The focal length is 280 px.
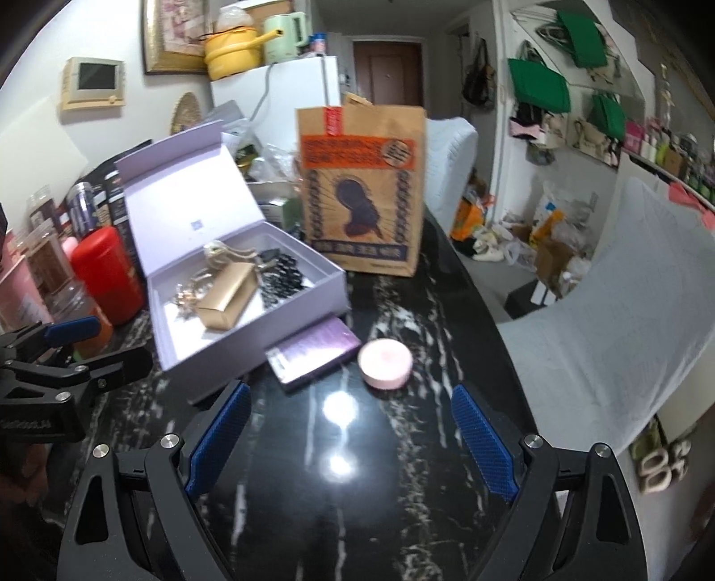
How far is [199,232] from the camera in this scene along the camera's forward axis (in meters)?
0.39

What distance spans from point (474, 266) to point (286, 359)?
5.401 feet

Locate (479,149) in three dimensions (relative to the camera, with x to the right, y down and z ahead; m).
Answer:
(1.056, -1.285, 1.839)

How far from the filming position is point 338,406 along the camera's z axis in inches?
9.63

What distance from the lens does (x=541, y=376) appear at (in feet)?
1.69

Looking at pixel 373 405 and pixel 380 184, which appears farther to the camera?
pixel 380 184

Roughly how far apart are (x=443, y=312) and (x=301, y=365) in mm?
183

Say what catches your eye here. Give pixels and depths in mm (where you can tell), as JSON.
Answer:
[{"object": "red canister", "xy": [109, 272]}, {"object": "white cover", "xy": [603, 349]}, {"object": "open lilac box", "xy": [312, 291], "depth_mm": 290}, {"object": "round pink tin", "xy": [385, 362], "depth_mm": 254}, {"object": "flat purple case", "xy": [315, 352], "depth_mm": 275}, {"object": "brown paper bag", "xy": [364, 188], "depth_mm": 319}]

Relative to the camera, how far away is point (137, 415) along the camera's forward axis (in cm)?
23.0

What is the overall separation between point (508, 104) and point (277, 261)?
1.89 metres

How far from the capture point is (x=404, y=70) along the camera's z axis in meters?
2.62

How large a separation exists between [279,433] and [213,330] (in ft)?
0.56

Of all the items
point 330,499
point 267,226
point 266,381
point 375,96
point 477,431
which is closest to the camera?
point 477,431

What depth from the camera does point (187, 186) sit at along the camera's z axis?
1.297 ft

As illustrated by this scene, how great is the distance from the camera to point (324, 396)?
255mm

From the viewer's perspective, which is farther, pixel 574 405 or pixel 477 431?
pixel 574 405

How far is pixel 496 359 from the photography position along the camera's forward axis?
269 mm

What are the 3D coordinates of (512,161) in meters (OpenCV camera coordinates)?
(1.122, -1.009, 1.496)
